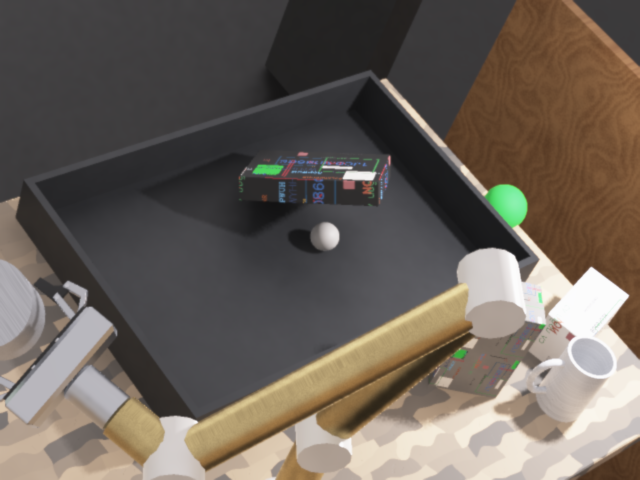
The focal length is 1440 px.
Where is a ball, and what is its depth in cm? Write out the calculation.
Position in the image: (324, 236)
Opposite edges: (315, 226), (334, 245)
Size in the image = sqrt((334 - 315)^2 + (245 - 226)^2) = 27 px
Actual size: about 3.7 cm
Distance = focal length * actual size / size in the image = 1440 * 3.7 / 27 = 197.3 cm
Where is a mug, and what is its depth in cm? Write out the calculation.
Position in the image: (573, 378)
Opposite edges: (541, 408), (604, 344)
Size in the image = sqrt((604 - 541)^2 + (408 - 344)^2) = 90 px
Actual size: about 12.2 cm
Distance = focal length * actual size / size in the image = 1440 * 12.2 / 90 = 195.2 cm
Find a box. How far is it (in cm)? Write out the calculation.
Position in the image: (578, 315)
Opposite edges: (556, 305), (595, 337)
Size in the image = sqrt((595 - 556)^2 + (337 - 305)^2) = 50 px
Actual size: about 6.8 cm
Distance = focal length * actual size / size in the image = 1440 * 6.8 / 50 = 195.8 cm
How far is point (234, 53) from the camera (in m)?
3.669
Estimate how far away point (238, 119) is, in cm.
203.1
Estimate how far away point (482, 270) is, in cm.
138.4
